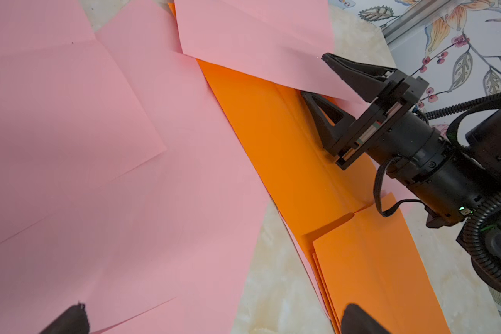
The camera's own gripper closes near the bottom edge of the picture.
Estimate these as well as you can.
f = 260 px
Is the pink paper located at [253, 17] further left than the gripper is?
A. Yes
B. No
B. No
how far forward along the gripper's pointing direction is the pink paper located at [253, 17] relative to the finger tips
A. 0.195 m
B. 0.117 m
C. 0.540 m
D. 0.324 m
D. 0.324 m
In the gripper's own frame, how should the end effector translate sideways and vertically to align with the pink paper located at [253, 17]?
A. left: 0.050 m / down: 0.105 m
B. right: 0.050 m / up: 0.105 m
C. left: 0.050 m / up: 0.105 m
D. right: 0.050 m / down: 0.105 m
B. right: 0.050 m / up: 0.105 m
